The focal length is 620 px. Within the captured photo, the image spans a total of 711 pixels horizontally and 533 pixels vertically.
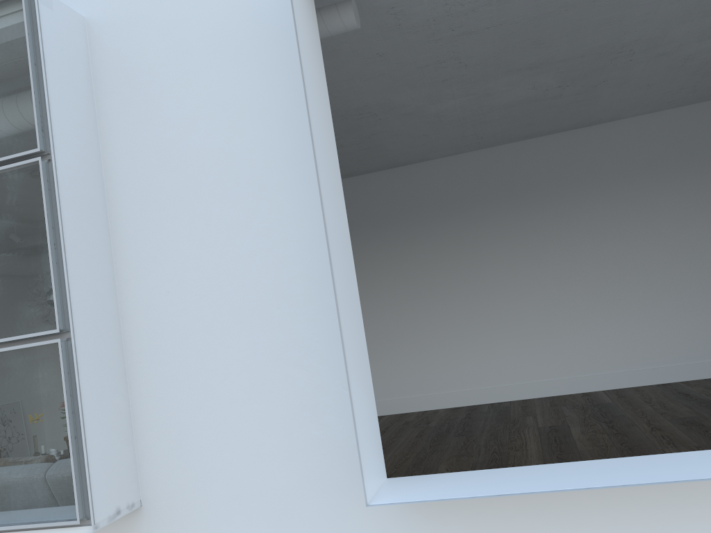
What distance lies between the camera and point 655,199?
741 cm

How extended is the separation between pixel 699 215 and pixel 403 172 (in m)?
3.61

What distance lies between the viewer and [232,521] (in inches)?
106

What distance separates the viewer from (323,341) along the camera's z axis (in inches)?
104

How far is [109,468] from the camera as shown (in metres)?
2.65

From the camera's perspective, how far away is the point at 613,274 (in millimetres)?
7486

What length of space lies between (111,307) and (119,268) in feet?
0.63

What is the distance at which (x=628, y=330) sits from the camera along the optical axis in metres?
7.41

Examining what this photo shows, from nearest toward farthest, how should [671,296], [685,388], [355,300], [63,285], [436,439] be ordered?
1. [355,300]
2. [436,439]
3. [685,388]
4. [671,296]
5. [63,285]

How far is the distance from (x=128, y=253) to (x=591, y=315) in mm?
6121

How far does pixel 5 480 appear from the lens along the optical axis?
16.6 meters

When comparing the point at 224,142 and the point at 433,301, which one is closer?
the point at 224,142

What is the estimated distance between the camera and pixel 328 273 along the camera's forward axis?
2.65 metres

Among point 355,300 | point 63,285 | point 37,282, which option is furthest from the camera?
point 37,282

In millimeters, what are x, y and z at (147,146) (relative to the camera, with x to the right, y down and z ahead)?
(-984, -567, 2914)

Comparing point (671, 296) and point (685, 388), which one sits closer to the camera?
point (685, 388)

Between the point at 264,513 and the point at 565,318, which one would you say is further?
the point at 565,318

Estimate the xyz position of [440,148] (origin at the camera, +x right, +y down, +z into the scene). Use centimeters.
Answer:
(106, -146, 764)

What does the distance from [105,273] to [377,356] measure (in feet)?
18.5

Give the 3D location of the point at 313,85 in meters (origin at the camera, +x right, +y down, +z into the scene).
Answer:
(-0.17, -0.73, 2.48)

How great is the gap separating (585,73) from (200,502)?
5042mm

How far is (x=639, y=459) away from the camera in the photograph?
2.27 metres

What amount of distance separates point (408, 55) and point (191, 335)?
2.99 metres
